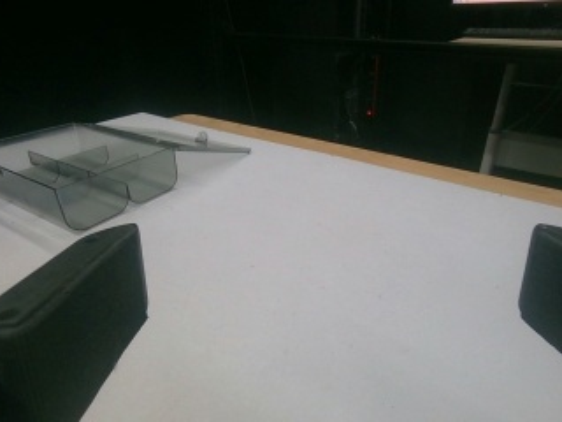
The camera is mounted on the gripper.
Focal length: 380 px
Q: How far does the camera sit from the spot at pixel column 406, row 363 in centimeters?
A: Approximately 20.2 centimeters
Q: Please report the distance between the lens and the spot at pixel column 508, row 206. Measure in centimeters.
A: Approximately 36.2 centimeters
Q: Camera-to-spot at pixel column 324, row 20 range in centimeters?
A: Approximately 175.9 centimeters
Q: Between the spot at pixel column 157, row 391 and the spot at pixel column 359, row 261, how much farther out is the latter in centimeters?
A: Approximately 9.6 centimeters
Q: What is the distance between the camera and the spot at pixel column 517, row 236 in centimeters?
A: Approximately 31.5 centimeters
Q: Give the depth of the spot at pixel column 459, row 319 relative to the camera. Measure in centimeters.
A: Approximately 23.0 centimeters
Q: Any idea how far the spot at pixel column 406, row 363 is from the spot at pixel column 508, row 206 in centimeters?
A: Approximately 23.7 centimeters
